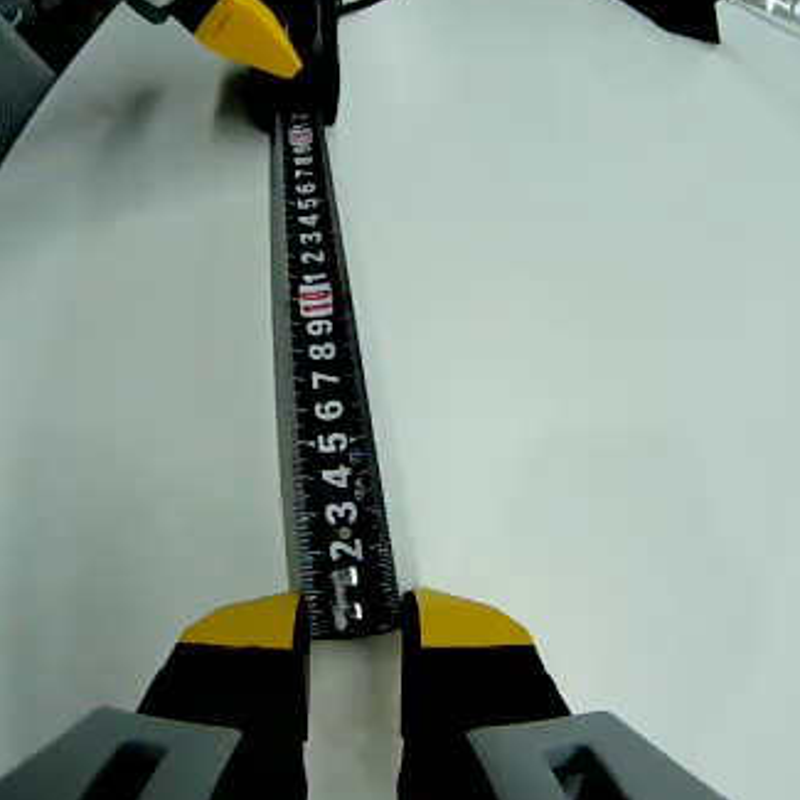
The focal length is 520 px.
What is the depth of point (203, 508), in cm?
14.3
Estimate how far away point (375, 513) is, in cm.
12.4
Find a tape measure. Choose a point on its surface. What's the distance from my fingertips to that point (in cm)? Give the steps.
Where the fingertips would meet: at (373, 573), depth ≈ 12.5 cm
Tape measure: at (348, 584), depth ≈ 11.2 cm
Ahead = object depth - fingertip depth = 11.2 - 12.5 = -1.3 cm
Right of the fingertips ≈ -0.6 cm
Down from the fingertips ≈ -0.3 cm
Distance = √(ahead² + right² + down²) = √((-1.3)² + (-0.6)² + (-0.3)²) = 1.5 cm
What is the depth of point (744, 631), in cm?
11.2
